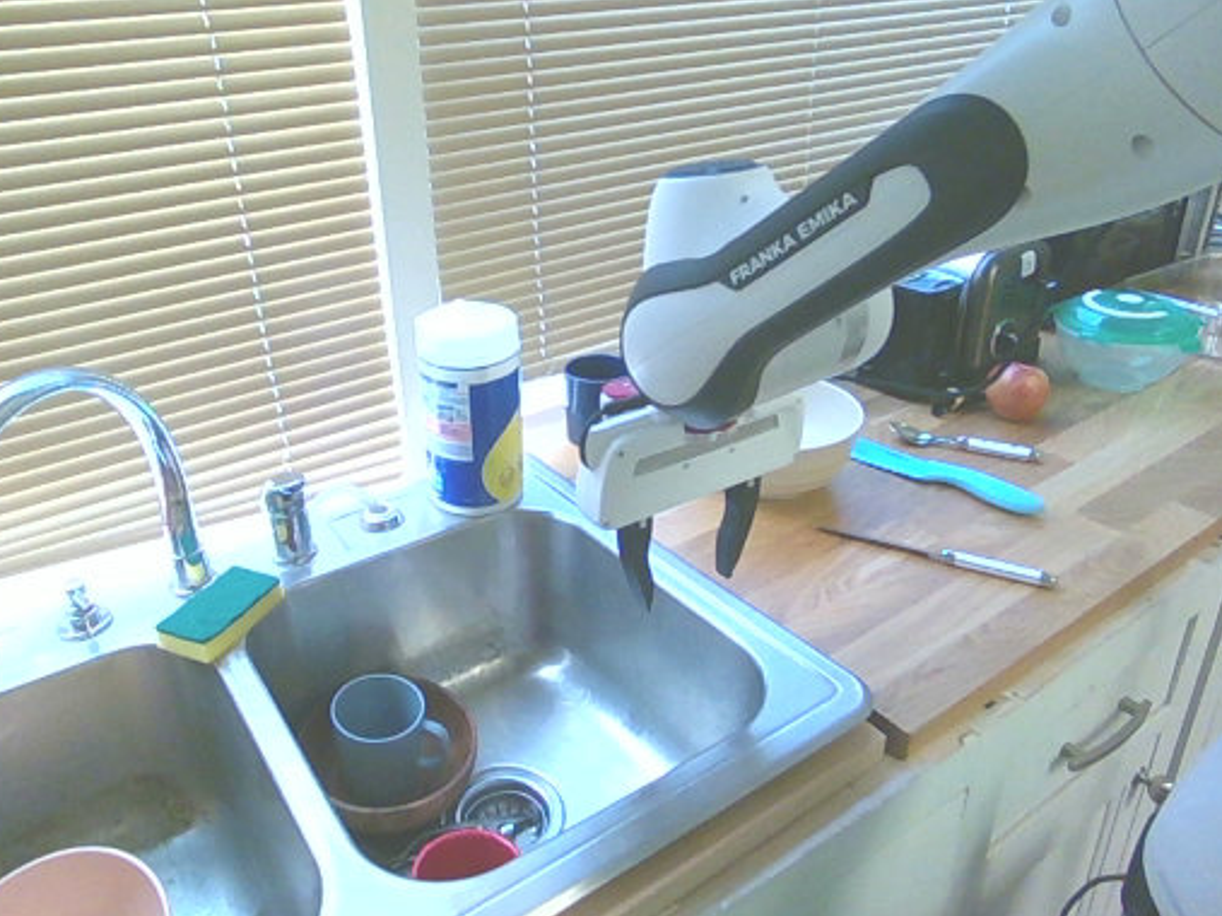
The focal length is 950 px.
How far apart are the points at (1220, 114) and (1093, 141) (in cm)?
4.2
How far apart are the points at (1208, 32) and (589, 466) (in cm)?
43.8
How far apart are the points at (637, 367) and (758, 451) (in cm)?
23.4
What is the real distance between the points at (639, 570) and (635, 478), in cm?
9.3
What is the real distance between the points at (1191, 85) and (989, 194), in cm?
7.7
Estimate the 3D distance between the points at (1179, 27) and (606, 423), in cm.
40.6
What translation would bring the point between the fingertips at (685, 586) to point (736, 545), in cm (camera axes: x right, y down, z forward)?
4.1, -3.5, -0.4
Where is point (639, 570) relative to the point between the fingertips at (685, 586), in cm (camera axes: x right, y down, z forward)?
-4.5, -2.4, -4.8
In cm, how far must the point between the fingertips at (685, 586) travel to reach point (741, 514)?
7.7
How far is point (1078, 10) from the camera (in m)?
0.390
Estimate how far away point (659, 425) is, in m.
0.691
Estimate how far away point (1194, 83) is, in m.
0.361
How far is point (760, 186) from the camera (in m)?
0.620
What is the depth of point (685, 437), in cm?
70.6
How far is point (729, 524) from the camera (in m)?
0.788
